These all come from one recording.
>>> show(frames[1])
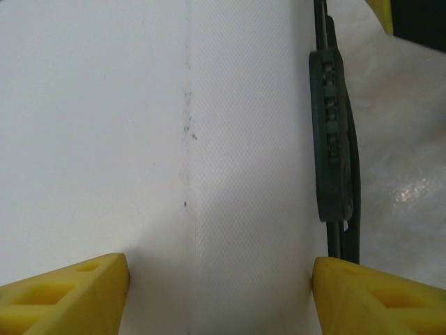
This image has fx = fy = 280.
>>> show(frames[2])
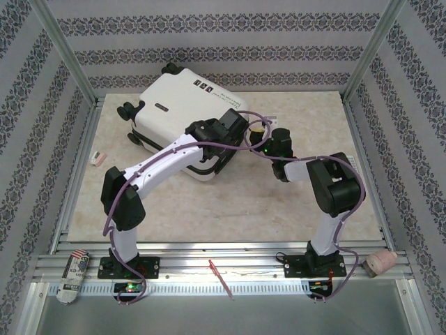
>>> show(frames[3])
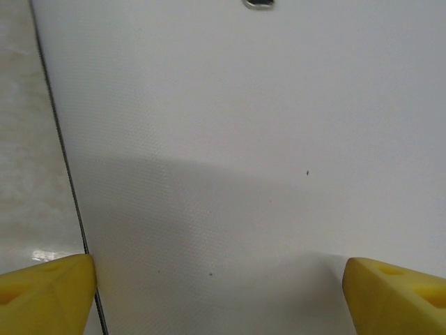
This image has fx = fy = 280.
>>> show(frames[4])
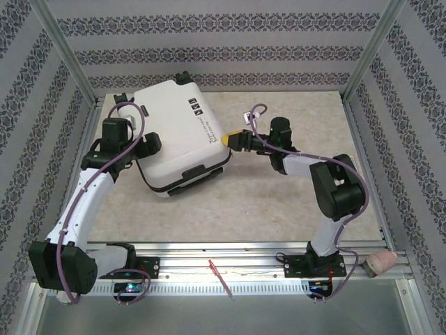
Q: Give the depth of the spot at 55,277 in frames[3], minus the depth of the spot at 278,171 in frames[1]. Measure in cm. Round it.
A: -3
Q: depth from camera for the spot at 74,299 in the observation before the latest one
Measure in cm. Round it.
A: 8
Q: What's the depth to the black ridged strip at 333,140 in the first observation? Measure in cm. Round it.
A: 10
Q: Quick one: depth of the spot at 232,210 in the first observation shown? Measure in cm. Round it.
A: 10
